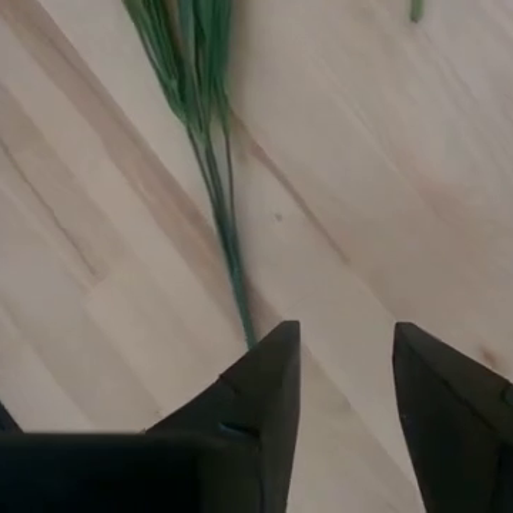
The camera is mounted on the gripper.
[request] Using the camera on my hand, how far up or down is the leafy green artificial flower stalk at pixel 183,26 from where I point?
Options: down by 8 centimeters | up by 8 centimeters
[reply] up by 8 centimeters
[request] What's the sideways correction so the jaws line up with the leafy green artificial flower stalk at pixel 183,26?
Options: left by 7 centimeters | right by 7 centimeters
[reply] left by 7 centimeters
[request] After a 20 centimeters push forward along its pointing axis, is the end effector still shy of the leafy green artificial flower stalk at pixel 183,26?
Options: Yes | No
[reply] No
